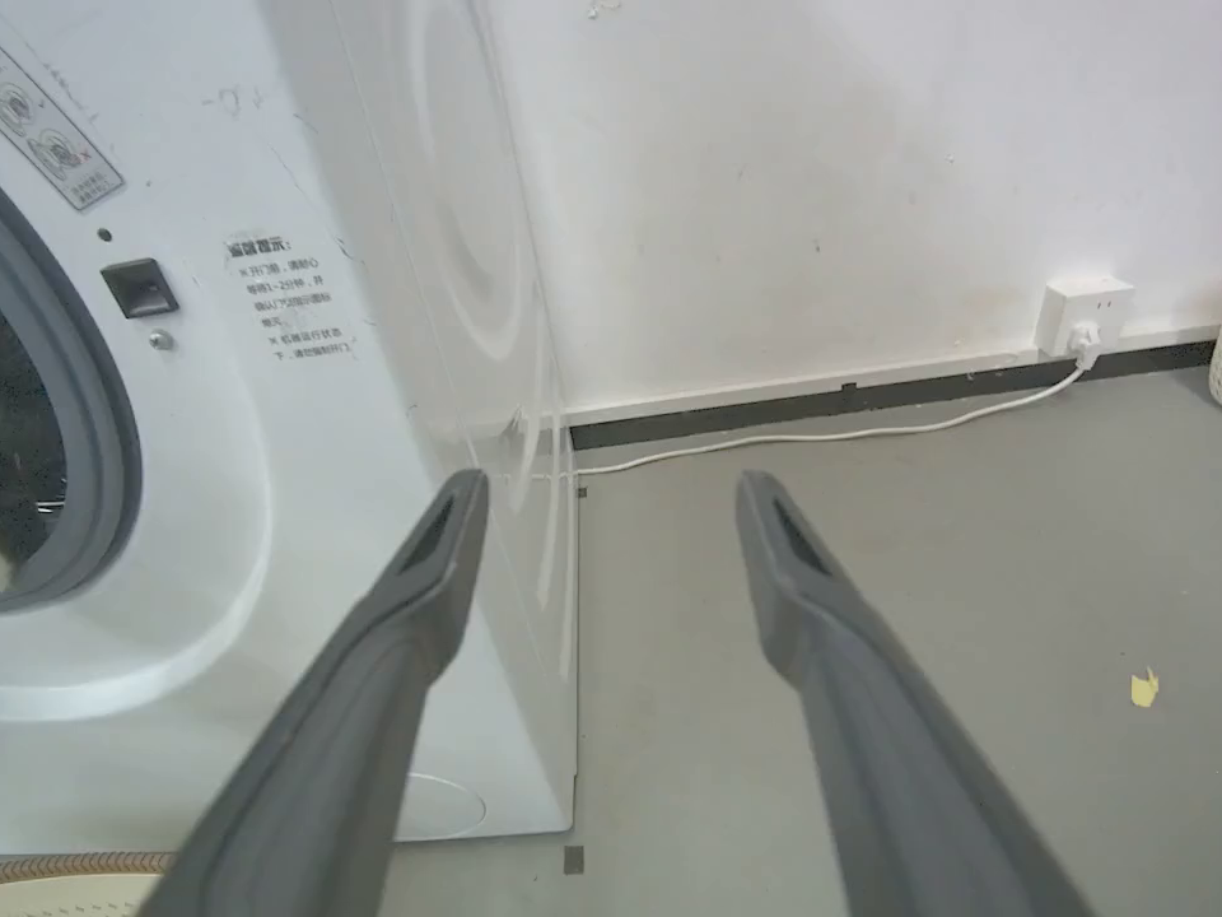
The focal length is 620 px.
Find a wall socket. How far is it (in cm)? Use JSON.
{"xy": [1092, 301], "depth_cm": 76.2}
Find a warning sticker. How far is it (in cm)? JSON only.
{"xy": [18, 93], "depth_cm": 20.2}
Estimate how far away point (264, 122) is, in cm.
19.2
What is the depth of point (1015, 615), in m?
0.60
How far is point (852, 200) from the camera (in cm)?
71.8
